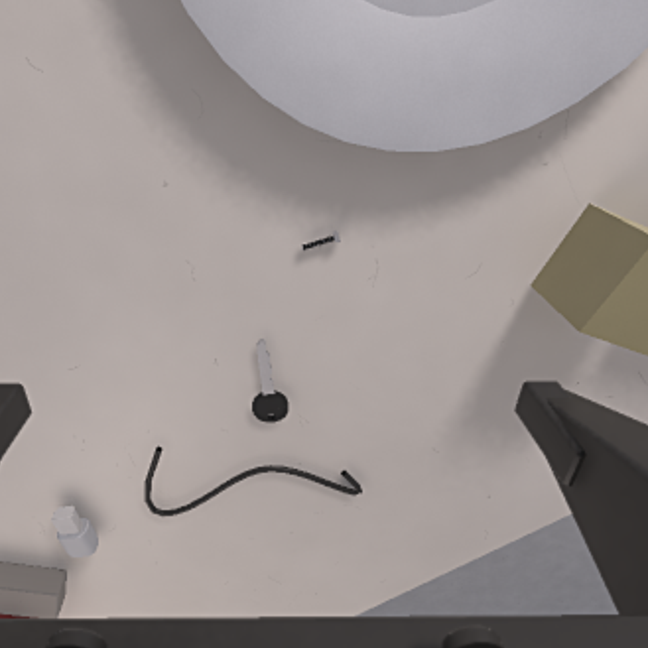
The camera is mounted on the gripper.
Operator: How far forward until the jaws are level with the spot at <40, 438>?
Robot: 12.1 cm
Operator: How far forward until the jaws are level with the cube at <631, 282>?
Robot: 8.3 cm
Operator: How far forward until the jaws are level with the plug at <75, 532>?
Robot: 11.2 cm
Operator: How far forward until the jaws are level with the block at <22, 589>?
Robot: 10.7 cm
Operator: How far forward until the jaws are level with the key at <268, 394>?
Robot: 11.9 cm
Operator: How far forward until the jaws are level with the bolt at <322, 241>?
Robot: 11.7 cm
